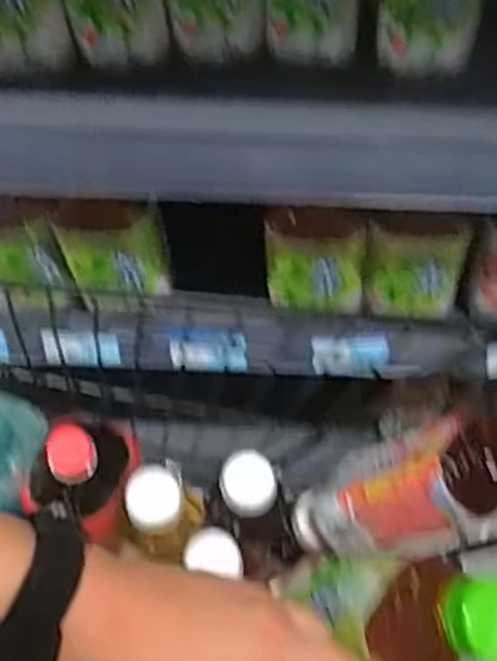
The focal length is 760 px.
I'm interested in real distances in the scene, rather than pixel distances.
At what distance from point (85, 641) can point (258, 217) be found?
0.42m

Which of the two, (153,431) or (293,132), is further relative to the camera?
(153,431)

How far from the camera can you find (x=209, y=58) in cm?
57.0

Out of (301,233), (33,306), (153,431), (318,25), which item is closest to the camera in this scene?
(318,25)

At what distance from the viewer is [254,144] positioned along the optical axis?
55.3cm

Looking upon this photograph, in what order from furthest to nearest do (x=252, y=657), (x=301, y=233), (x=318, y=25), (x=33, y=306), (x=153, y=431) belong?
(x=153, y=431) > (x=33, y=306) > (x=301, y=233) > (x=318, y=25) > (x=252, y=657)

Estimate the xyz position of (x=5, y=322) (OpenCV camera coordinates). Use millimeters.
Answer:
(-246, -9, 804)

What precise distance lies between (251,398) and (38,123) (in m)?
0.38

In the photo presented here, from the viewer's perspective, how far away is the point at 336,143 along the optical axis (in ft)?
1.78

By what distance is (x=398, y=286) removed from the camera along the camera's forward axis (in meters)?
0.72

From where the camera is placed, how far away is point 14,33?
54.9 centimetres

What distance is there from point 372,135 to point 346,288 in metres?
0.21

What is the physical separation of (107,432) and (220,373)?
18.9cm

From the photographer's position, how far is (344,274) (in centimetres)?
70.6

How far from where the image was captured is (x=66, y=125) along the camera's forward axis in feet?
1.84

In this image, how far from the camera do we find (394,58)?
1.775ft

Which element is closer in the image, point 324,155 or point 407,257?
point 324,155

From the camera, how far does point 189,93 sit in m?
0.58

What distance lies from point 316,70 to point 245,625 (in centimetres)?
40.3

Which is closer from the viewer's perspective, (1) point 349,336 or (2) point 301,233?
(2) point 301,233

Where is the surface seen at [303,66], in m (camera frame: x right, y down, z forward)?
(0.042, -0.199, 0.568)

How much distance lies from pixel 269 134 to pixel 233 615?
340 millimetres

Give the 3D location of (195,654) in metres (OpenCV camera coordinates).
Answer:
(-0.022, 0.136, 0.324)
